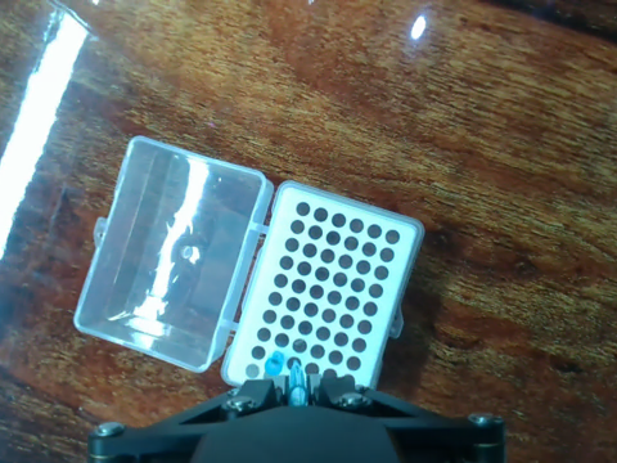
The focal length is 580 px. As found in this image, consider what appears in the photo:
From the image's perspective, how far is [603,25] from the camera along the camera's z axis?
377mm

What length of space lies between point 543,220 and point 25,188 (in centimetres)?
33.8

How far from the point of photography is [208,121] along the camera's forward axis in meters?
0.379

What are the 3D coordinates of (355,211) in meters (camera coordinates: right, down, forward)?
(0.026, -0.011, 0.324)

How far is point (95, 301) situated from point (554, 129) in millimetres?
311

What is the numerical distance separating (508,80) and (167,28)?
22.4cm

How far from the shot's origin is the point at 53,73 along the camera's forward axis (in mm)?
379

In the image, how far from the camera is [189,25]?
0.379 m

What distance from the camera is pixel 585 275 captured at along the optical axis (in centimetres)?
37.9

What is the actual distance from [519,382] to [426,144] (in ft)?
0.545

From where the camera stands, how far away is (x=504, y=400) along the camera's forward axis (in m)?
0.380

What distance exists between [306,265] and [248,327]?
4.7cm

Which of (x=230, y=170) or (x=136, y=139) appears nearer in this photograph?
(x=136, y=139)

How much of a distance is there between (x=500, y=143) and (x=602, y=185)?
7.1 cm

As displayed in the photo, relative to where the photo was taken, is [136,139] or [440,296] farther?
[440,296]

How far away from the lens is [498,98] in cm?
37.8

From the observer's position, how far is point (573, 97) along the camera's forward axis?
378mm

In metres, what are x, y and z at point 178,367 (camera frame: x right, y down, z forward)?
(-0.085, 0.089, 0.381)

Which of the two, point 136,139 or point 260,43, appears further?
point 260,43

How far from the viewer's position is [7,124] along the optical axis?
379 mm

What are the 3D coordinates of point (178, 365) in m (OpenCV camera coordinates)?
(-0.085, 0.088, 0.381)
